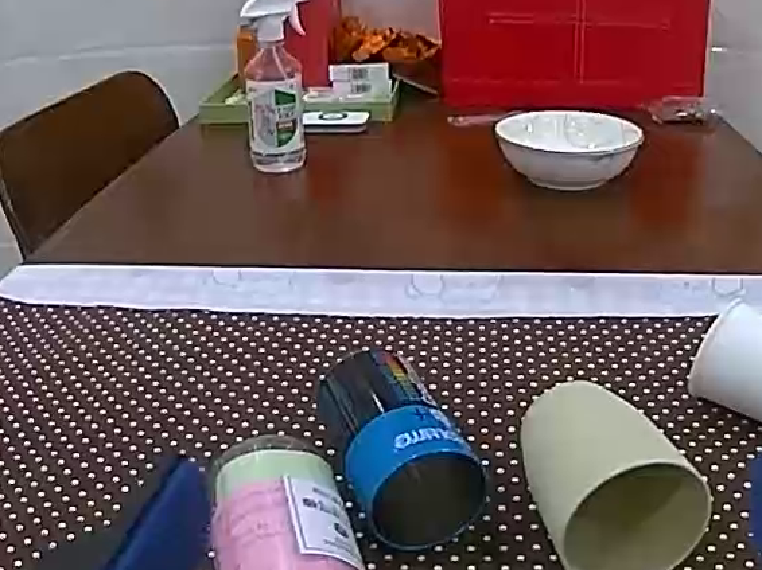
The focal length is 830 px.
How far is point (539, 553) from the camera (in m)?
0.413
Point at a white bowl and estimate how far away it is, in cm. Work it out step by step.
Location: (570, 152)
Edge pixels: (501, 150), (638, 150)
Span in the image = 638 - 501 = 137 px
Physical span ≈ 15.0 cm
Distance from the camera = focal length × physical span / span in the image = 830 × 15.0 / 137 = 90.9 cm
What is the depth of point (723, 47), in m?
1.414
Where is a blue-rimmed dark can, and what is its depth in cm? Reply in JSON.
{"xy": [419, 485], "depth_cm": 41.0}
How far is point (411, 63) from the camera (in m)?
1.301
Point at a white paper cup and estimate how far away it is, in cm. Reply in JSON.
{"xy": [755, 364], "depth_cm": 49.1}
